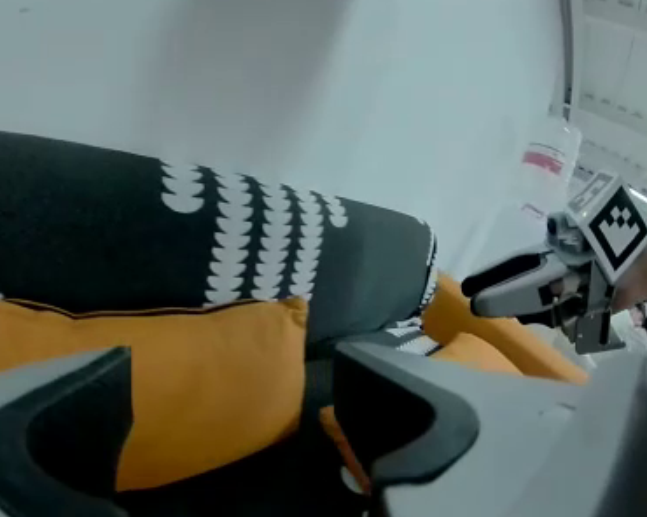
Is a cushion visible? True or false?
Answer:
true
